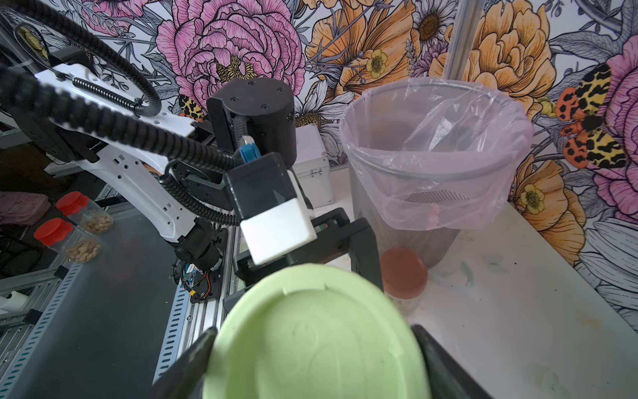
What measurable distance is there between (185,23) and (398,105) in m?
0.491

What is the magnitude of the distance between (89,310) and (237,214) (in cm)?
74.3

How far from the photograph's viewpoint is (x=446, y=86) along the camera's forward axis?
0.401 m

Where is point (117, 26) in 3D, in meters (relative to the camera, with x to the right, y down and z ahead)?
(-0.418, -0.364, 0.477)

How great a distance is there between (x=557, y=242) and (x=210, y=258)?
76.5 centimetres

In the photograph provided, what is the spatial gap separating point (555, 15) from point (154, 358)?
0.982 meters

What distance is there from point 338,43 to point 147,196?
538 mm

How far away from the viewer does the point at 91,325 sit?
541 mm

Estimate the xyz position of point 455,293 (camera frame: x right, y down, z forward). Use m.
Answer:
(0.288, 0.159, 0.450)

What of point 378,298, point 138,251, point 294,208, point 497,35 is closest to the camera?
point 378,298

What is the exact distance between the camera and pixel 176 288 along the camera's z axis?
560 millimetres

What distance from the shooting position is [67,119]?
7.4 centimetres

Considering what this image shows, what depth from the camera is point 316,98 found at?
25.32 inches

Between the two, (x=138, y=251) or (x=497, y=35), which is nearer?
(x=497, y=35)

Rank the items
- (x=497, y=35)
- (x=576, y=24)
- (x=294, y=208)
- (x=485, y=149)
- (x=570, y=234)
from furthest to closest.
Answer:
(x=497, y=35) > (x=570, y=234) > (x=576, y=24) > (x=485, y=149) > (x=294, y=208)

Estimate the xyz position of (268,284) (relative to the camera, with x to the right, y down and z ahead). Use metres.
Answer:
(-0.017, 0.027, 0.085)

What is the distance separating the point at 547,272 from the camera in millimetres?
447

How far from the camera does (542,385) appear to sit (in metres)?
0.349

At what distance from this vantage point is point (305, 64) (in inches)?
22.89

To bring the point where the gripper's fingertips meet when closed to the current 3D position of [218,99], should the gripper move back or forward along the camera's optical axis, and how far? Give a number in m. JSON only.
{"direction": "forward", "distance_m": 0.088}

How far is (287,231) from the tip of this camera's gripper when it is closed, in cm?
4.4

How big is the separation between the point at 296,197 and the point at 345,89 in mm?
623

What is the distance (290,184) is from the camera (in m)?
0.111

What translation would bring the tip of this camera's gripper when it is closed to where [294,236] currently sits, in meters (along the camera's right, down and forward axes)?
(-0.009, -0.038, 0.011)

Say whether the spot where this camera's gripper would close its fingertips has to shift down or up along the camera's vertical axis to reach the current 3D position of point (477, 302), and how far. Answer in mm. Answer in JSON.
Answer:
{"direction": "down", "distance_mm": 120}

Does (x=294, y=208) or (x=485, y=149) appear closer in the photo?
(x=294, y=208)

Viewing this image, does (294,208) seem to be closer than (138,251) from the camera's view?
Yes
